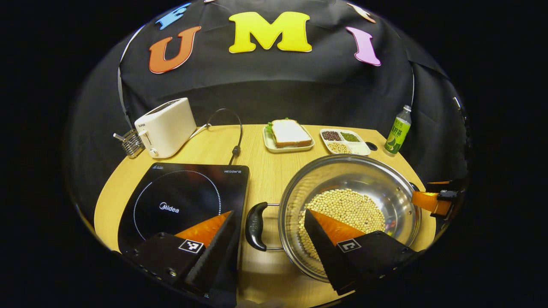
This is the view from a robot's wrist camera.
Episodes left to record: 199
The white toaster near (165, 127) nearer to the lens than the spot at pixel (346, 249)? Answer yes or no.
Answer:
No
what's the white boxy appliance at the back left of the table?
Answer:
A toaster
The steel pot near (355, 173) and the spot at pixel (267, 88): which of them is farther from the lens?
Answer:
The spot at pixel (267, 88)
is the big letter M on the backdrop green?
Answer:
No, the letter M is yellow.
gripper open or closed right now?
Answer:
The gripper is open, with its two fingers well apart.
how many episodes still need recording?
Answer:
199 episodes
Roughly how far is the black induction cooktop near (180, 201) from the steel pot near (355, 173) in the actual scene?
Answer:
Roughly 33cm
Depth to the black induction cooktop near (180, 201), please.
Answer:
Roughly 18cm
